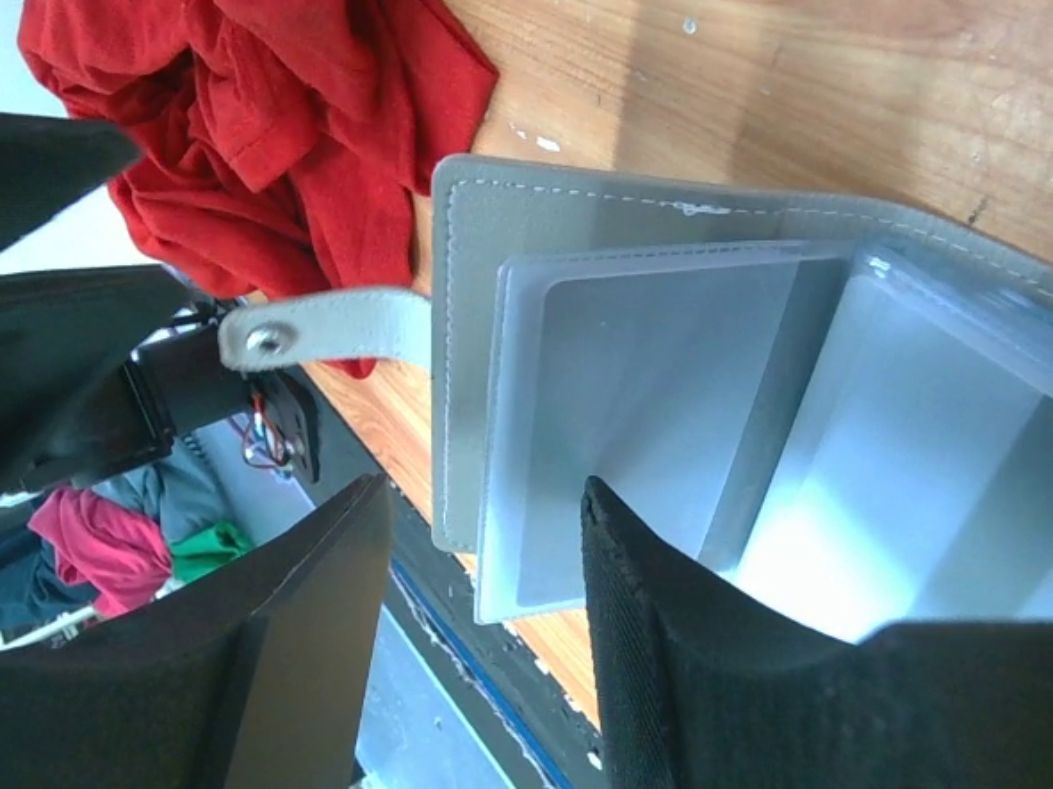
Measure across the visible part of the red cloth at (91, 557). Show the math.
True span ≈ 10.5 cm
Opposite edges: (68, 584), (130, 512)
Apparent span = √((130 − 68)² + (584 − 512)²) = 95 px
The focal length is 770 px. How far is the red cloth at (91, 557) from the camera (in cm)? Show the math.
Depth = focal length × true span / apparent span = 770 × 10.5 / 95 = 85.1 cm
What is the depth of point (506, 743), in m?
0.375
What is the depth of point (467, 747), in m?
0.438
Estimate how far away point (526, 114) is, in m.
0.197
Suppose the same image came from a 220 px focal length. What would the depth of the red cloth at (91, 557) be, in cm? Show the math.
Depth = focal length × true span / apparent span = 220 × 10.5 / 95 = 24.3 cm
